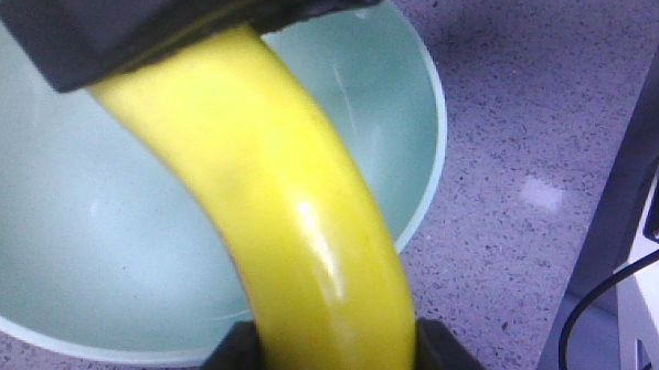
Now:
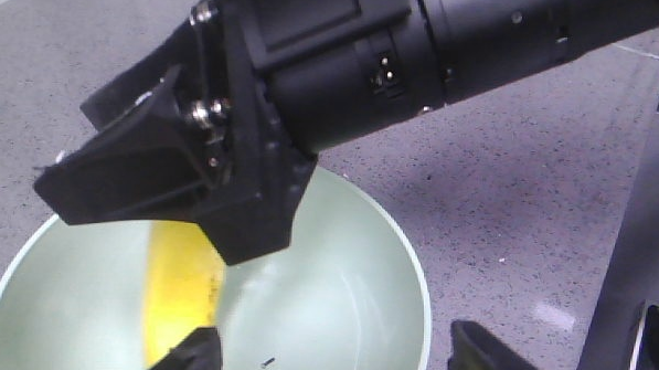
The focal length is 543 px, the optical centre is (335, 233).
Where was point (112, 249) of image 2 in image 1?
hidden
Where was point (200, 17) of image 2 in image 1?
out of view
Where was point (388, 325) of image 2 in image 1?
[387, 157]
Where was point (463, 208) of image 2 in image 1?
[473, 40]
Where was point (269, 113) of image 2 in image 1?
out of view
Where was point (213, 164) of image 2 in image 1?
out of view
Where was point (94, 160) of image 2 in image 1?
moved
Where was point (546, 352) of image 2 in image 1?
[561, 200]
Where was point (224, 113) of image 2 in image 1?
out of view
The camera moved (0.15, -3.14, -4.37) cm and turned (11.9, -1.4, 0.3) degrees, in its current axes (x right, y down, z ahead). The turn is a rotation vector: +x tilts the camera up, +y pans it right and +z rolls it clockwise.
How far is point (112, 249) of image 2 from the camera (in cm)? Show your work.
In image 1: hidden, so can't triangulate
Estimated depth: about 30.1 cm
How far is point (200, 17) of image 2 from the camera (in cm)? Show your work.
In image 1: out of view, so can't triangulate
Estimated depth: about 19.6 cm
